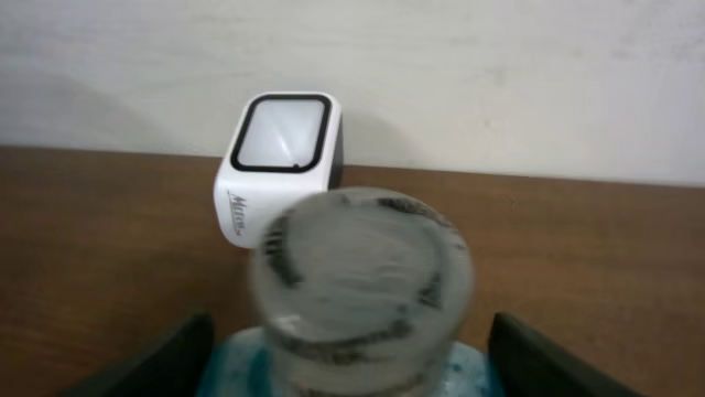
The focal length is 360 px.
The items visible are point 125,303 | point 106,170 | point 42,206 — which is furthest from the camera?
point 106,170

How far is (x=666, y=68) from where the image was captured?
28.3 centimetres

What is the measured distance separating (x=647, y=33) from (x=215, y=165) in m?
0.411

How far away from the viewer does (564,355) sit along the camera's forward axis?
0.068m

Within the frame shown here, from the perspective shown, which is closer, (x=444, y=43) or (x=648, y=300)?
(x=648, y=300)

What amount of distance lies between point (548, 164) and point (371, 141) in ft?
0.577

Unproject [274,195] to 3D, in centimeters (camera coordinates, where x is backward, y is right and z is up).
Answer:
(-26.3, -5.5, 0.1)

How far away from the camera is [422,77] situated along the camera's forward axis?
324 mm

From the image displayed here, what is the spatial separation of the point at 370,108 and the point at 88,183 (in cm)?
32.1

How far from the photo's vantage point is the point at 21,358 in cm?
23.2

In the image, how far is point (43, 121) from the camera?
44.8cm

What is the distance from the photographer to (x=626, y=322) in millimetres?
228

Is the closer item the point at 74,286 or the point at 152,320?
the point at 152,320

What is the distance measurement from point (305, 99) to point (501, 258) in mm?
208

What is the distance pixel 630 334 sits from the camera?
22.1cm

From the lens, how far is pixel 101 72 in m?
0.387

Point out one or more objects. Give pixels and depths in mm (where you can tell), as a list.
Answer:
- teal bottle [358,276]
- counter [110,243]: 314 mm
- white scanner [281,167]: 271 mm

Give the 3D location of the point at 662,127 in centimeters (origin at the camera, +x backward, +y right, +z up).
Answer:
(-30.9, 27.3, 6.1)
